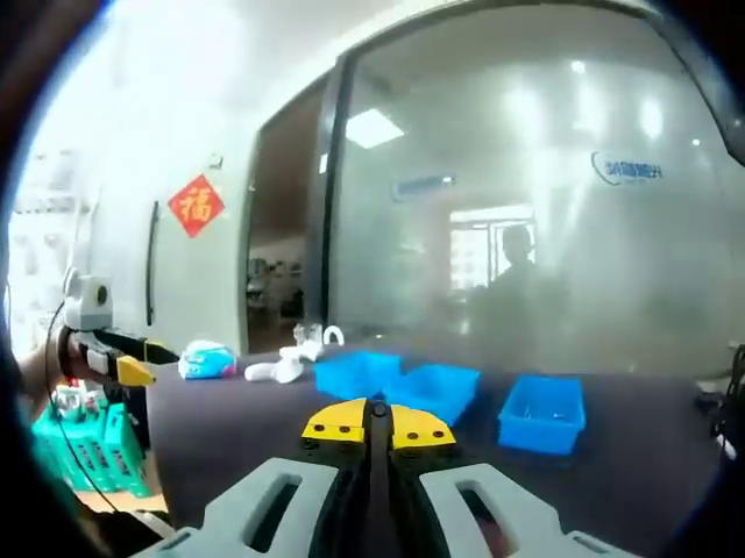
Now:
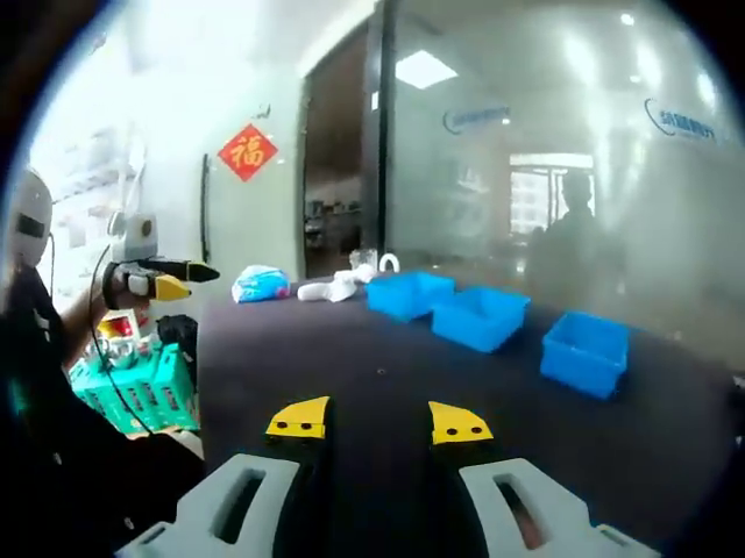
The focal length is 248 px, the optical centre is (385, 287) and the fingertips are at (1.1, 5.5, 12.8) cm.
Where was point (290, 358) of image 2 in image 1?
[248, 451]
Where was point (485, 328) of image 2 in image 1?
[439, 408]
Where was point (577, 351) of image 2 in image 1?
[534, 421]
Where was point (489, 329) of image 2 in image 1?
[443, 409]
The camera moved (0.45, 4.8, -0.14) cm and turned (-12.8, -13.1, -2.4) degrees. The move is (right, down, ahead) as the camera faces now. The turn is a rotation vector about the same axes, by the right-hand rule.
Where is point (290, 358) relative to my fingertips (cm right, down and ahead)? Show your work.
In image 1: (248, 451)
Lens distortion: too large to triangulate
Depth by eye ~ 30.8 cm
Right of the camera ~ -12.9 cm
Down from the camera ~ 9.6 cm
Offset = (right, down, depth) - fingertips = (-12.9, 9.6, 30.8) - (1.1, 5.5, 12.8) = (-14.0, 4.1, 18.0) cm
If I closed now, would that point be between the fingertips? no
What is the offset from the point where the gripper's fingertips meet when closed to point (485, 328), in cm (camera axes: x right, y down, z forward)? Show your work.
In image 1: (439, 408)
Lens distortion: too large to triangulate
Depth by eye ~ 31.6 cm
Right of the camera ~ 13.7 cm
Down from the camera ~ 5.6 cm
Offset = (right, down, depth) - fingertips = (13.7, 5.6, 31.6) - (1.1, 5.5, 12.8) = (12.6, 0.1, 18.8) cm
If I closed now, would that point be between the fingertips? no
